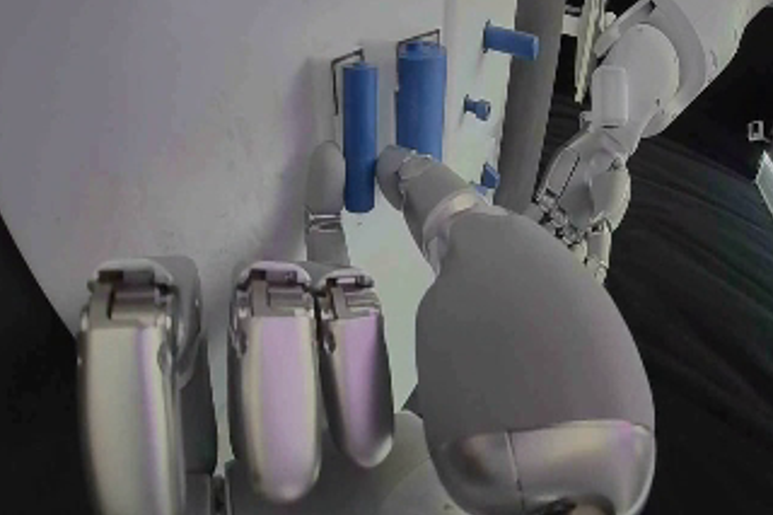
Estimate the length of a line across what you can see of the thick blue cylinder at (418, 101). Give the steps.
Physical span ≈ 2.2 cm
Endpoints: (397, 101), (443, 101)
Span in pixels = 443 - 397 = 46 px
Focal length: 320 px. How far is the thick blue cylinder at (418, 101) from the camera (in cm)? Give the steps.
Distance = focal length · physical span / span in pixels = 320 · 2.2 / 46 = 15.3 cm
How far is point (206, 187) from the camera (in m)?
0.10
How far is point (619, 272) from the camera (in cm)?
109.2
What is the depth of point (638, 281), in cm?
105.9
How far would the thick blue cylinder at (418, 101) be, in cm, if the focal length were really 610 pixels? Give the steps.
Distance = focal length · physical span / span in pixels = 610 · 2.2 / 46 = 29.2 cm
